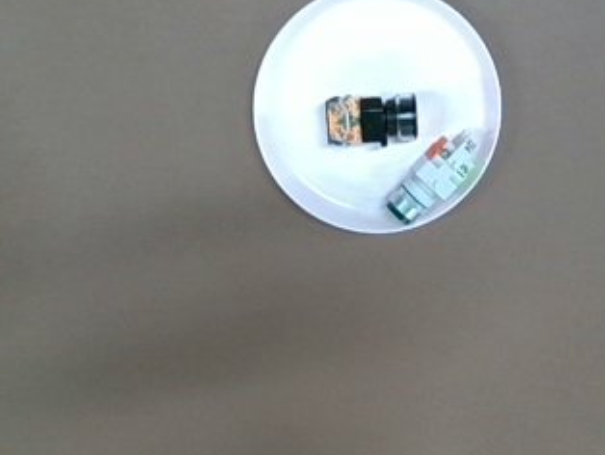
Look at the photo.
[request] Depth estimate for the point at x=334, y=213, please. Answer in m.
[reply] About 0.579 m from the camera.
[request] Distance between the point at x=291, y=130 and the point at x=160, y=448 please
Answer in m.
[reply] Straight line: 0.294 m.
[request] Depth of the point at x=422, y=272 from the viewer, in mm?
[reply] Approximately 593 mm.
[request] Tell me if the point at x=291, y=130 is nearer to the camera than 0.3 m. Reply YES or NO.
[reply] NO
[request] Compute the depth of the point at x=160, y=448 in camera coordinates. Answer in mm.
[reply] Estimated at 645 mm.
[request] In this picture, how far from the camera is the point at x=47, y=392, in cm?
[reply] Estimated at 64.1 cm.
